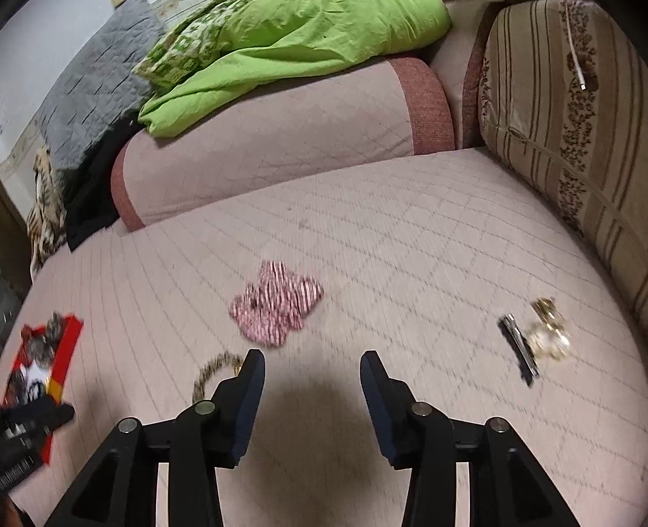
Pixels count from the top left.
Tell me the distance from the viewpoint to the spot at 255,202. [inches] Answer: About 17.3 inches.
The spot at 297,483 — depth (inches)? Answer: About 5.6 inches.
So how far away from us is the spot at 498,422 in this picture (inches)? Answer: About 2.4 inches.
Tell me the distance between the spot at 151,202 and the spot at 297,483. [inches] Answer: About 23.6 inches.
